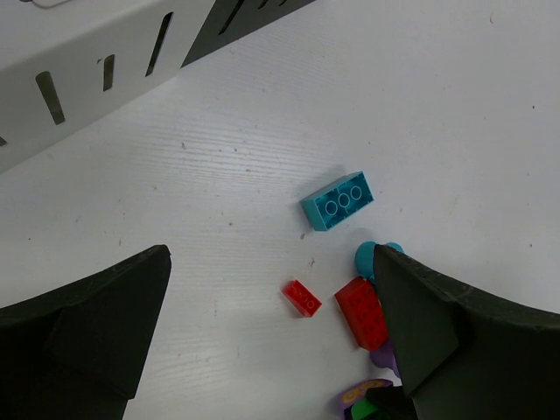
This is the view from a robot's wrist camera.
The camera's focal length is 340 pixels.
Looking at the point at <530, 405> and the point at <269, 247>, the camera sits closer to the point at <530, 405>.
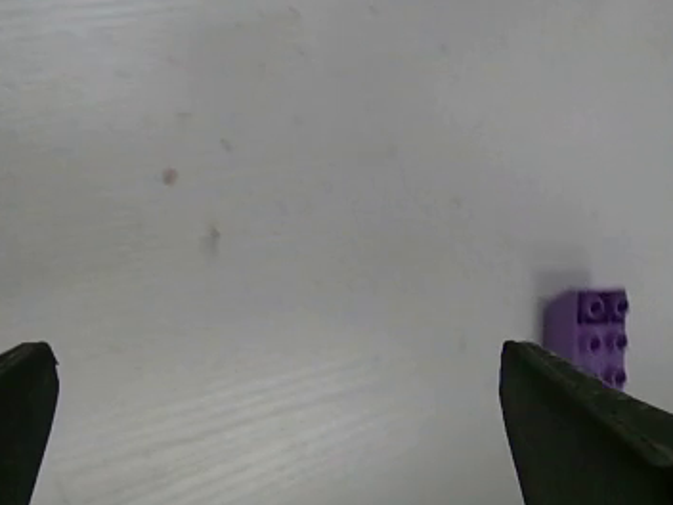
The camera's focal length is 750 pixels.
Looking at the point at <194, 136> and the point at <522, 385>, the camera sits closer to the point at <522, 385>.
